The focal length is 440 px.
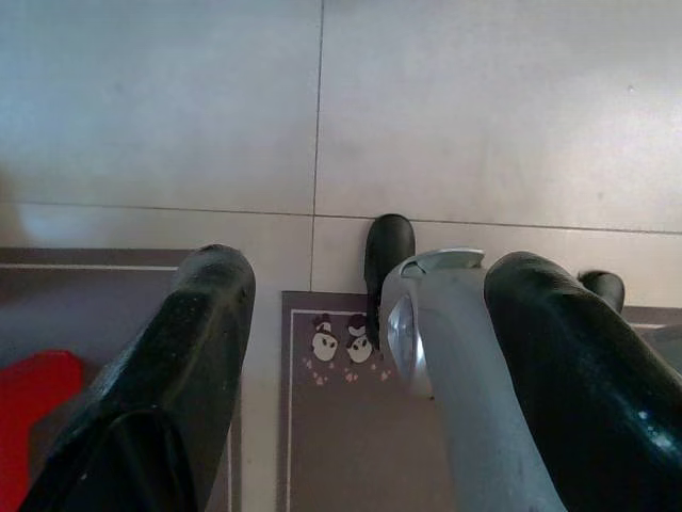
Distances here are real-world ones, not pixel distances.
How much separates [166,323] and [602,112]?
697 millimetres

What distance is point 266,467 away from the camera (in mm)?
674

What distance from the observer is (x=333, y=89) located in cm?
61.0

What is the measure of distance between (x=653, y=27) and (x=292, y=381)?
714 millimetres

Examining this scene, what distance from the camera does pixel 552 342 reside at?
72mm

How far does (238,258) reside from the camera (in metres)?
0.097

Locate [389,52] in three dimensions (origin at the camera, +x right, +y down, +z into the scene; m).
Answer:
(0.062, -0.277, 0.603)

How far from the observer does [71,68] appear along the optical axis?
2.003 feet

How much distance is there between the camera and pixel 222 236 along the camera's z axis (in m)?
0.636

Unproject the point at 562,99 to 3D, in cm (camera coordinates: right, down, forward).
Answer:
(30.4, -21.3, 60.6)

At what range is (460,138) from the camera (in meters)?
0.613

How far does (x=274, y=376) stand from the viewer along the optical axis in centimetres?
65.8

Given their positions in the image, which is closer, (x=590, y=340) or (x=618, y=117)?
(x=590, y=340)

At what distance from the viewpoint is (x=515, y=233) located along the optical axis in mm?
627

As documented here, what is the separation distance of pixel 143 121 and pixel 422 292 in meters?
0.510

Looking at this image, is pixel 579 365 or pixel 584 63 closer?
pixel 579 365

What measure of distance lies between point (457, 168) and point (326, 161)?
0.186 metres

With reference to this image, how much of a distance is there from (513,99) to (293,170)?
323 millimetres

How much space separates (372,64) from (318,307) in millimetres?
355

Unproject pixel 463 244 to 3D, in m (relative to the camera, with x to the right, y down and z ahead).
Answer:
(0.171, -0.011, 0.630)

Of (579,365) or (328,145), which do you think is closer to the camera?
(579,365)
